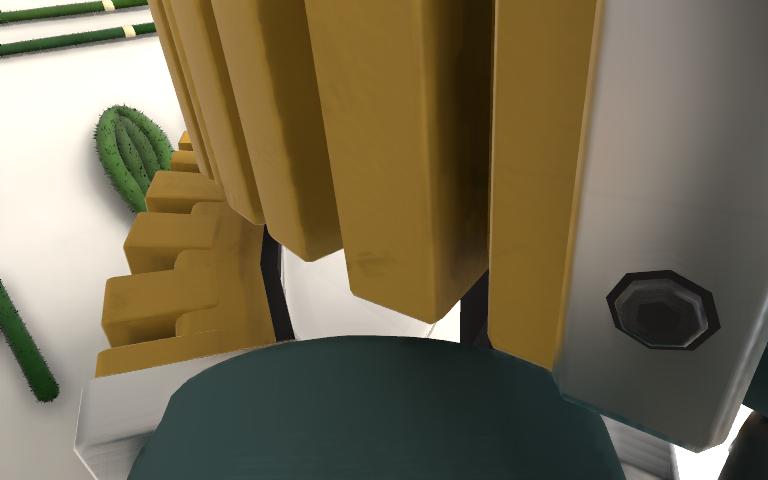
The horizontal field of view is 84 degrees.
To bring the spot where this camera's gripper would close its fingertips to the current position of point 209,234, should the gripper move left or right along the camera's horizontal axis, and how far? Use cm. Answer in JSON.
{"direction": "left", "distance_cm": 3.1}

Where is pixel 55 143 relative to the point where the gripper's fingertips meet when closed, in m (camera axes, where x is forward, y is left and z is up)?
(0.066, 0.140, 0.035)

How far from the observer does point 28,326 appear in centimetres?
13.2

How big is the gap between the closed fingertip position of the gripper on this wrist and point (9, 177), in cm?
15.5

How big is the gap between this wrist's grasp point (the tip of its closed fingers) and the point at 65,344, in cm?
10.4

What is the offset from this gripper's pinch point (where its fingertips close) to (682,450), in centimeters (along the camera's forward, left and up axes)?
(2.2, -9.9, -7.6)

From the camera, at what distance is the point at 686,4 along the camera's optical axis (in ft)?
0.053

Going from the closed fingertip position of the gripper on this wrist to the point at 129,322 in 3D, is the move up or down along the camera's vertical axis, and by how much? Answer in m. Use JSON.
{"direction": "down", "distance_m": 0.019}

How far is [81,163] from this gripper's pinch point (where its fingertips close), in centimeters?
14.2

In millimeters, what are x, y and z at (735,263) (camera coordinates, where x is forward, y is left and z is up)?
(19, -15, -1)

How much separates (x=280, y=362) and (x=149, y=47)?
264 mm

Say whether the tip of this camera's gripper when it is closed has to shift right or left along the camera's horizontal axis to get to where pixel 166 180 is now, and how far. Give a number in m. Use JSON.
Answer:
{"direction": "left", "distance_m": 0.043}

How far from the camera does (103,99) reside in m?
0.208

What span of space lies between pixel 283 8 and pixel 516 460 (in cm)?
4.5

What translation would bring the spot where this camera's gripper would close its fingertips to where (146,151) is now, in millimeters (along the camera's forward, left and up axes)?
(52, 94, 28)

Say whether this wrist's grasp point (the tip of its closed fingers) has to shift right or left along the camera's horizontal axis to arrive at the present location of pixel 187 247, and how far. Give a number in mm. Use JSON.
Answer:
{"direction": "left", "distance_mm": 33}

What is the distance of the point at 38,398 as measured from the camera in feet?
0.374

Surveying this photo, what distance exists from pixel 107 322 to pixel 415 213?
5.4 centimetres

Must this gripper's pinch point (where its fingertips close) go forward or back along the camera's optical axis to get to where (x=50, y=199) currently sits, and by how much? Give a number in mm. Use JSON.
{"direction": "forward", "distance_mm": 46}

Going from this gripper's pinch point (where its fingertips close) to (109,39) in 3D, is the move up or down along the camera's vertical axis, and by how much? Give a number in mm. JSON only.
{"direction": "up", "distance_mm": 107}
